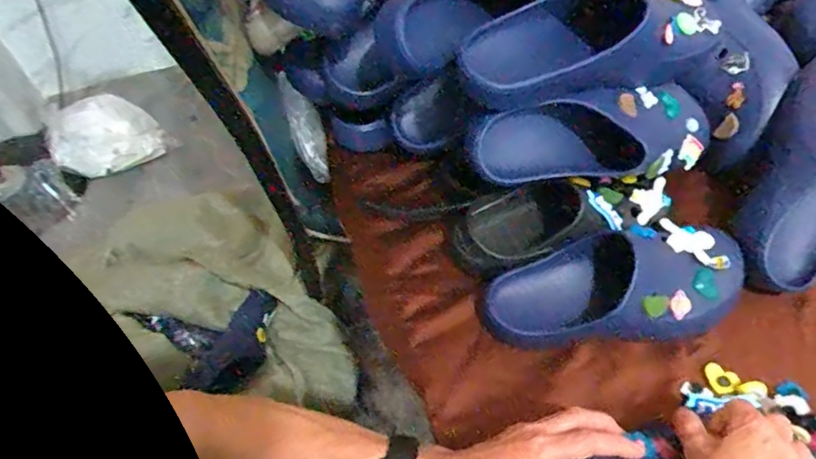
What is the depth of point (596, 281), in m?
0.494
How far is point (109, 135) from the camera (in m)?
1.425
